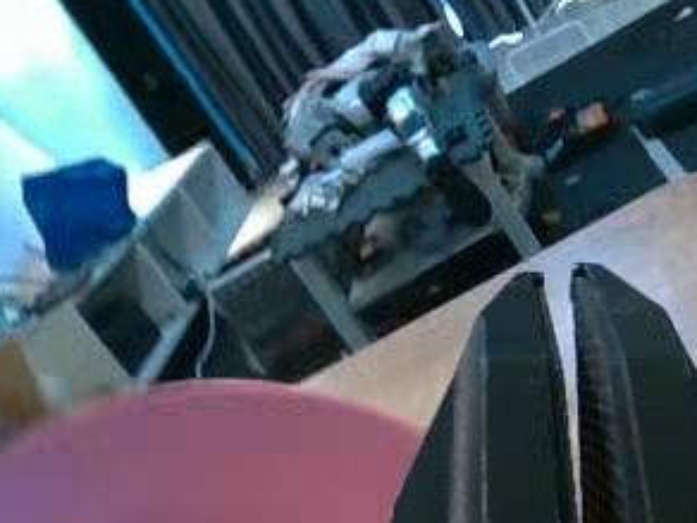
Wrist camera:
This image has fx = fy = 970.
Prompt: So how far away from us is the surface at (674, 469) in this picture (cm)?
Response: 7.2 centimeters or so.

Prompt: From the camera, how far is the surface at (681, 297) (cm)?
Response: It's about 44.2 centimeters away.

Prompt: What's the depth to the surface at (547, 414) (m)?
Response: 0.080 meters from the camera.

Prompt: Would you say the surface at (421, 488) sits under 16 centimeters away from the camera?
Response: Yes.

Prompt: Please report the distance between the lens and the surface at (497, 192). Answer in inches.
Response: The surface at (497, 192) sits about 67.7 inches away.

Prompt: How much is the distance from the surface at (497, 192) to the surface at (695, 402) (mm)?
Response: About 1665 millimeters apart.

